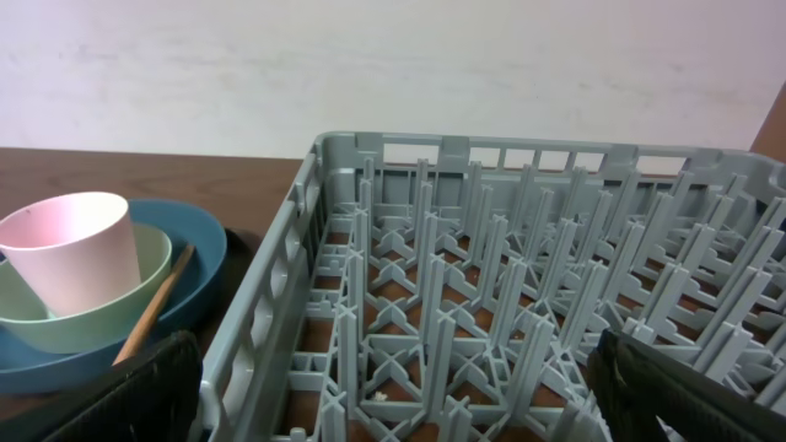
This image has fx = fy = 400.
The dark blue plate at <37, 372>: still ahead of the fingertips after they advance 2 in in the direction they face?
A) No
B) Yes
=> B
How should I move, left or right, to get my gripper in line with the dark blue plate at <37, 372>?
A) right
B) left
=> B
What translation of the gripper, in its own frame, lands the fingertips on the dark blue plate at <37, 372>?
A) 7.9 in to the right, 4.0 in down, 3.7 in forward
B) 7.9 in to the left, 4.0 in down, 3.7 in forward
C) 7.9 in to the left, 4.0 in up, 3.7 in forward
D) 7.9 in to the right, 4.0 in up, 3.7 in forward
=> B
